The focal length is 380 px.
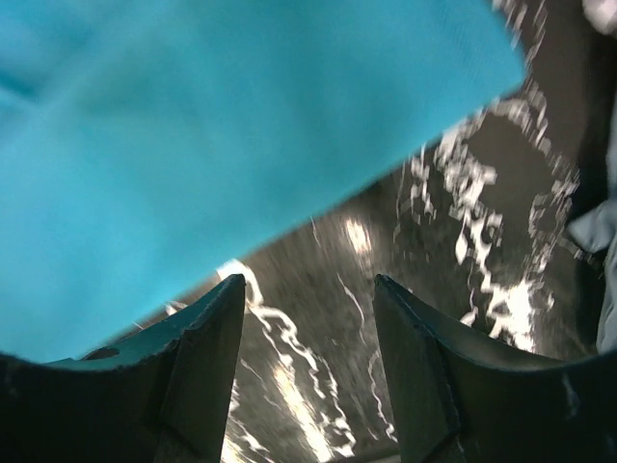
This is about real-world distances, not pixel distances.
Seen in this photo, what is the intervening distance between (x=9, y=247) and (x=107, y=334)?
6.9 centimetres

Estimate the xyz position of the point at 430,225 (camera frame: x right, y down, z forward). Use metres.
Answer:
(0.064, -0.006, 0.204)

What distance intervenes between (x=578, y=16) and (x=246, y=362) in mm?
249

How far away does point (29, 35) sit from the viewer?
158mm

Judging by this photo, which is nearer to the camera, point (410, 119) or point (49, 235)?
point (410, 119)

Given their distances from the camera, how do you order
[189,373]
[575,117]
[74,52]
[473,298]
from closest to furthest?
1. [189,373]
2. [74,52]
3. [575,117]
4. [473,298]

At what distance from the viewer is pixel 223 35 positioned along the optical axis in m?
0.162

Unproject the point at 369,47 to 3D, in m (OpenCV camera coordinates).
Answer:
(0.025, -0.081, 0.163)

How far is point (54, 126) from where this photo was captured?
0.573 ft

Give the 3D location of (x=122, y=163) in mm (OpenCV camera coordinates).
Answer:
(-92, -35, 182)

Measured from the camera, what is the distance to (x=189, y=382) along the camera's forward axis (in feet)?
0.275

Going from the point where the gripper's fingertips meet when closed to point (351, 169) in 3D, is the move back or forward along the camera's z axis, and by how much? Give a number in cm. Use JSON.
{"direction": "forward", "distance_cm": 3.7}

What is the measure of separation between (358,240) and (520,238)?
0.299 ft

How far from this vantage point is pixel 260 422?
26.1 centimetres

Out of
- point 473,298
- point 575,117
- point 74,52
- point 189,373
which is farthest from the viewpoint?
point 473,298

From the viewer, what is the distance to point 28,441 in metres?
0.042

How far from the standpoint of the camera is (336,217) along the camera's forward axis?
0.201 meters

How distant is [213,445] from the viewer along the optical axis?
103 mm

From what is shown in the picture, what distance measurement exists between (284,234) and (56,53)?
131mm

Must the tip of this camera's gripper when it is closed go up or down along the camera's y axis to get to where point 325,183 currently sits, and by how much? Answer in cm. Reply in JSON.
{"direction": "up", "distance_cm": 4.5}

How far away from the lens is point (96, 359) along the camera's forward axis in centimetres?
7.1

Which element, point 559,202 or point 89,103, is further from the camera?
point 559,202

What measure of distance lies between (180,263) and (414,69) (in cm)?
15.0

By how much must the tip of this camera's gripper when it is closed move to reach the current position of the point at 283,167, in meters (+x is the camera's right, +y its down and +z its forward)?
(-0.012, -0.053, 0.038)

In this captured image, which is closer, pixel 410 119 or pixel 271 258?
pixel 410 119

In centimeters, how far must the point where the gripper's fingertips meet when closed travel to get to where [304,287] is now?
6.9

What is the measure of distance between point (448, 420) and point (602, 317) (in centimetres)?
21.7
